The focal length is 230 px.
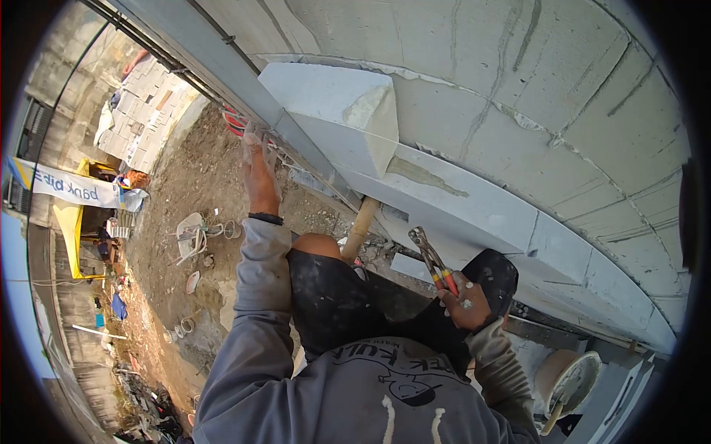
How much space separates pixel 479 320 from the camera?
0.302 meters

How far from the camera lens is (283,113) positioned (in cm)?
29.0

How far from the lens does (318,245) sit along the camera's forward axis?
376 millimetres

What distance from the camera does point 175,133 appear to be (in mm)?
4694

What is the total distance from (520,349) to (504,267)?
0.425 metres

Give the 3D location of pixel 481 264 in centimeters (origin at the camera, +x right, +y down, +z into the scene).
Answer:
(31.9, 11.6, 47.9)

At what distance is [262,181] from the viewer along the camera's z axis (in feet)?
1.053

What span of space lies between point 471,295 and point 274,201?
14.26 inches

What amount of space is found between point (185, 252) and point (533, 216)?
13.610 feet

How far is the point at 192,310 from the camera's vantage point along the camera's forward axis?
332.5cm

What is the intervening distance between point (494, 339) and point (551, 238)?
0.260 meters

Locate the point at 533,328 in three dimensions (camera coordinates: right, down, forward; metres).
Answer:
(2.403, 1.460, 1.966)

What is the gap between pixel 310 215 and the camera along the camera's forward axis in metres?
3.084

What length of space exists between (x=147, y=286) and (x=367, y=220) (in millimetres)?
6022

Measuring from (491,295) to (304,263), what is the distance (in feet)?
1.313

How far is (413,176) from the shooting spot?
1.425 ft

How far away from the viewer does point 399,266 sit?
2480 millimetres

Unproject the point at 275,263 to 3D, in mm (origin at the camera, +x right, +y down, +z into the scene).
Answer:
(-117, 74, 341)
